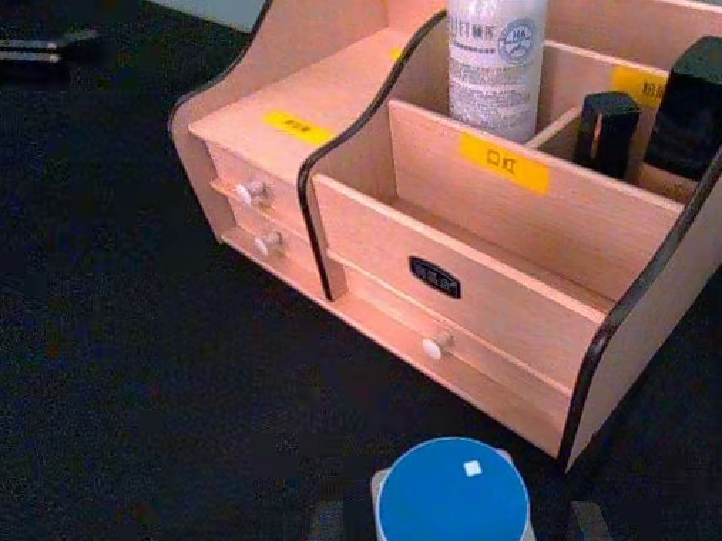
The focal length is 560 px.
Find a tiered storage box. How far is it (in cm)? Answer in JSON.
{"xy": [492, 235], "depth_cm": 29.8}
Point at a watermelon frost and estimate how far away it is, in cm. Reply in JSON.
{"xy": [452, 531], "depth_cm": 18.9}
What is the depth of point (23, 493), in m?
0.27
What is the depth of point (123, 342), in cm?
33.0
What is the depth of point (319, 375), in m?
0.31
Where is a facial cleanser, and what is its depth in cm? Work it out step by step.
Pixel: (494, 60)
Edges: (449, 71), (540, 71)
Span in pixels = 540 - 449 = 91 px
Real span ≈ 4.2 cm
Distance = focal length · real span / span in pixels = 560 · 4.2 / 91 = 25.8 cm
